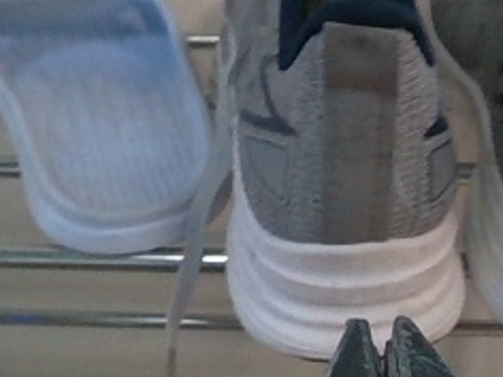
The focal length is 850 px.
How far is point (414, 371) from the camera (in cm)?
8.6
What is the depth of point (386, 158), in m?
0.230
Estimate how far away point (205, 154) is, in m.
0.339
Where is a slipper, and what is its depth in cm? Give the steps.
Pixel: (96, 101)
Edges: (10, 129), (190, 69)
Apparent size = sqrt((190 - 10)^2 + (129 - 69)^2) = 190 px
Real size ≈ 8.6 cm
Distance from the camera = focal length * real size / apparent size = 850 * 8.6 / 190 = 38.5 cm
